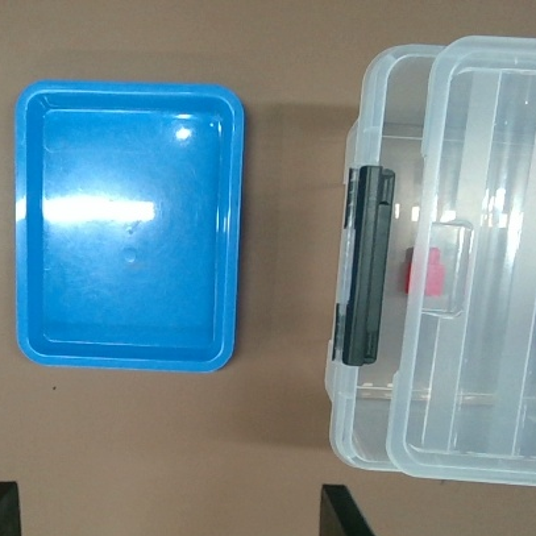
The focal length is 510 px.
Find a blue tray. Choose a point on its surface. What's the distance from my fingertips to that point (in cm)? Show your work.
Where the fingertips would meet: pixel (169, 514), depth ≈ 16.4 cm
Blue tray: pixel (128, 167), depth ≈ 61.5 cm
Ahead = object depth − fingertip depth = 61.5 − 16.4 = 45.1 cm
Right of the fingertips ≈ -7.8 cm
Down from the fingertips ≈ -24.8 cm
Distance = √(ahead² + right² + down²) = √(45.1² + (-7.8)² + (-24.8)²) = 52.1 cm
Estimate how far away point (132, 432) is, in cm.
66.1
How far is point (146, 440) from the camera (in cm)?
66.2
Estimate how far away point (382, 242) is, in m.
0.456
